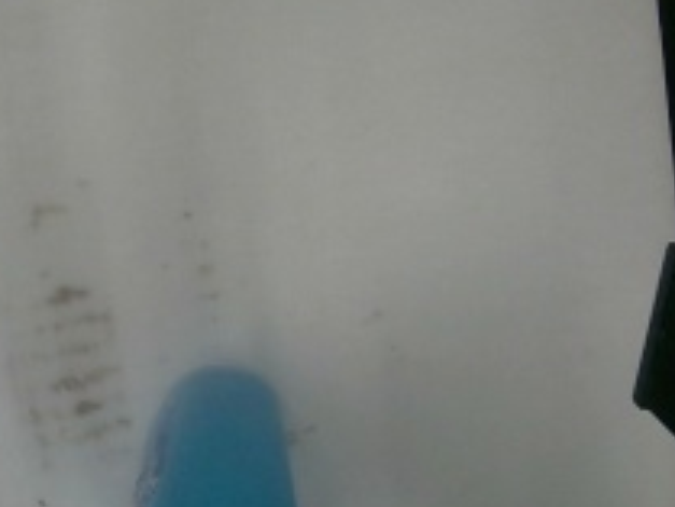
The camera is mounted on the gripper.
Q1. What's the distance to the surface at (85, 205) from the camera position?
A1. 25.5cm

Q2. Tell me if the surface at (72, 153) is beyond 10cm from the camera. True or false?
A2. true

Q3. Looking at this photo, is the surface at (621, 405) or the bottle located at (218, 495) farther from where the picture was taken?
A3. the surface at (621, 405)

